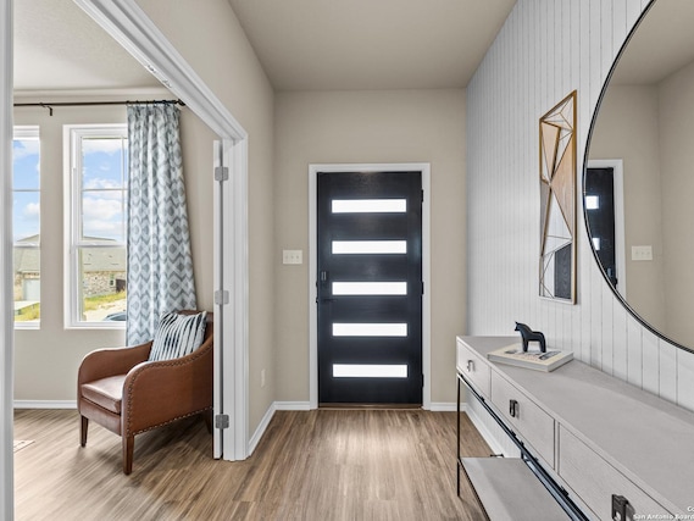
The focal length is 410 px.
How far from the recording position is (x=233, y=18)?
2459 millimetres

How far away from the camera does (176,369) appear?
8.67 feet

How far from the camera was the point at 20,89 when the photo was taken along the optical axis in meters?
3.42

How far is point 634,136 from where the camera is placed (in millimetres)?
1324

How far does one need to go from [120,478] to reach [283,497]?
101 centimetres

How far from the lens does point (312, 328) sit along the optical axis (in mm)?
3523

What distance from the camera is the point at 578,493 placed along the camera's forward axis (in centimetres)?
102

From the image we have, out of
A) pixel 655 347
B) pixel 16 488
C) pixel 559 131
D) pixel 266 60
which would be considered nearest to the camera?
pixel 655 347

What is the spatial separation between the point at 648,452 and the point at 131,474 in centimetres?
263

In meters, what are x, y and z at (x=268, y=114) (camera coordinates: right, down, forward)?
(-0.65, -1.21, 3.37)

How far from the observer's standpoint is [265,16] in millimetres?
2510

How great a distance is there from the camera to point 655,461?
2.78 feet

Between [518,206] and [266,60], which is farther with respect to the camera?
[266,60]

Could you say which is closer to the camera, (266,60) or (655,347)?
(655,347)

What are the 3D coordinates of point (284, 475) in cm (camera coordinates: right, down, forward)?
(-37, 127, 240)

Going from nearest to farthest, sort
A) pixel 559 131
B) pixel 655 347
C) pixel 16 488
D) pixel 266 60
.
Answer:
pixel 655 347, pixel 559 131, pixel 16 488, pixel 266 60

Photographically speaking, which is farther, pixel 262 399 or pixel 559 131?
pixel 262 399

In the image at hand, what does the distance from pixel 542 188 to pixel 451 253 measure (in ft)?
4.79

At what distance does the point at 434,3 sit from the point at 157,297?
112 inches

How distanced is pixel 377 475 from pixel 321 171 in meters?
2.38

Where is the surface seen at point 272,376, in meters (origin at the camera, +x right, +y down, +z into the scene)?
(-0.64, 0.99, 3.49)

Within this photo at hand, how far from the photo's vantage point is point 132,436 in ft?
8.01

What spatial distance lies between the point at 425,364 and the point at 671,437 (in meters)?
2.55
